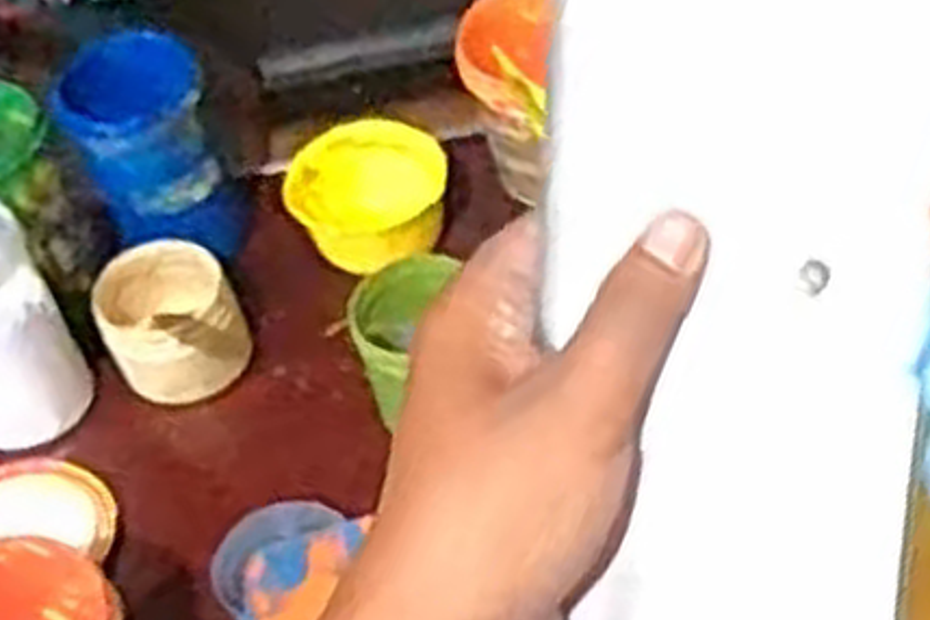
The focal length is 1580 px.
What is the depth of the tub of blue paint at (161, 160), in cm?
113.5
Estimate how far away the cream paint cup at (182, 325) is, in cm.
110.7
